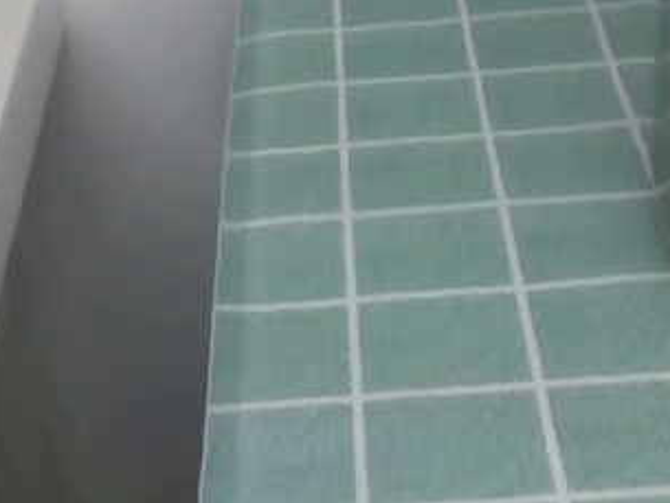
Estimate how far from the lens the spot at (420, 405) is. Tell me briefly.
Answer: The spot at (420, 405) lies at roughly 0.341 m from the camera.
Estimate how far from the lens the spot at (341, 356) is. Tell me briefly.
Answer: The spot at (341, 356) lies at roughly 0.358 m from the camera.
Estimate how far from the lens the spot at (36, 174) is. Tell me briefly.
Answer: The spot at (36, 174) lies at roughly 0.641 m from the camera.
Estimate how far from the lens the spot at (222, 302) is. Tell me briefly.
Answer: The spot at (222, 302) lies at roughly 0.381 m from the camera.
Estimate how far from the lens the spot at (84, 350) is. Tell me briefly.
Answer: The spot at (84, 350) lies at roughly 0.709 m from the camera.
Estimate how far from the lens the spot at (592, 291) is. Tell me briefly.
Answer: The spot at (592, 291) lies at roughly 0.371 m from the camera.
